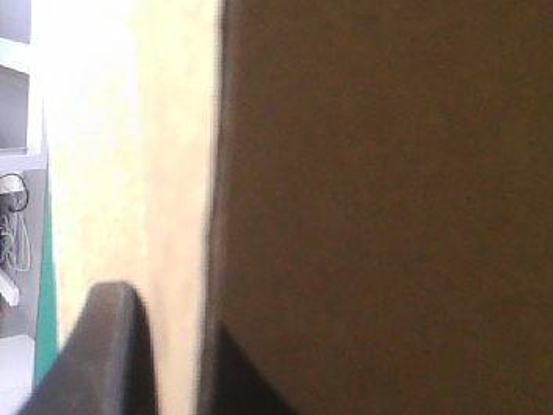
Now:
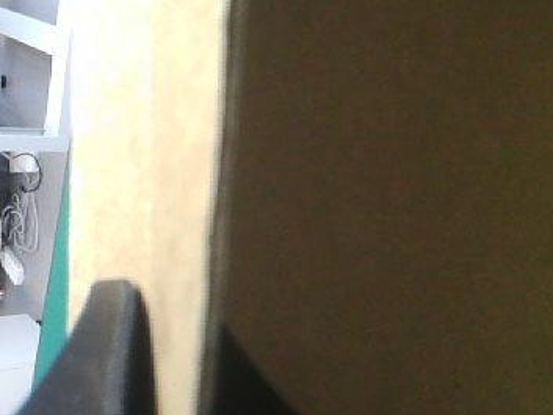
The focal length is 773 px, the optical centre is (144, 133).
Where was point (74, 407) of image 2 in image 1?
on the gripper
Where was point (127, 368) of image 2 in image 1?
on the gripper
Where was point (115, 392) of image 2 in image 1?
on the gripper
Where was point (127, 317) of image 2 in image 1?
on the gripper
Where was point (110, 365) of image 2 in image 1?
on the gripper
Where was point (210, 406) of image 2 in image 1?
on the gripper
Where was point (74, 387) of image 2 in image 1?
on the gripper
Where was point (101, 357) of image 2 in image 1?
on the gripper
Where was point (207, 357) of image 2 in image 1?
on the gripper
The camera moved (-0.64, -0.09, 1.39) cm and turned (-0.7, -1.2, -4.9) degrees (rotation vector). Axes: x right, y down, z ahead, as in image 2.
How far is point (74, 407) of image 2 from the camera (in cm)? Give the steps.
Match in image 1: it moves with the camera, so can't triangulate
Depth by eye ≈ 8.2 cm
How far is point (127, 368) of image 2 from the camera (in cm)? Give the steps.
Match in image 1: it moves with the camera, so can't triangulate
Depth by eye ≈ 9.0 cm
